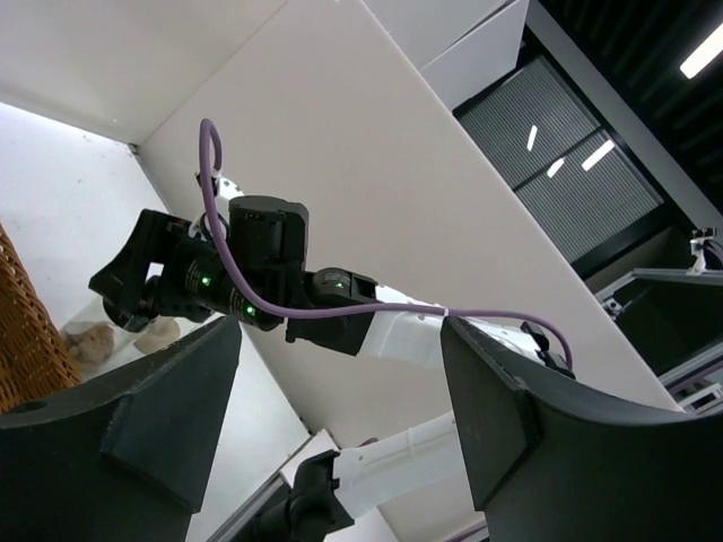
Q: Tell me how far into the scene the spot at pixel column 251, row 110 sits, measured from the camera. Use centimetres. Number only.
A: 89.7
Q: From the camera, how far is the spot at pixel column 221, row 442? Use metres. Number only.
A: 0.624
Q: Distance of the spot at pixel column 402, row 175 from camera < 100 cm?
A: Yes.
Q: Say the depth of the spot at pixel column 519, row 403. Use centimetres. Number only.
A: 7.9
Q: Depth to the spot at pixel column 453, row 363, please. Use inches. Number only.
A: 5.2
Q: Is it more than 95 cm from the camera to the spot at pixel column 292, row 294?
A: No.
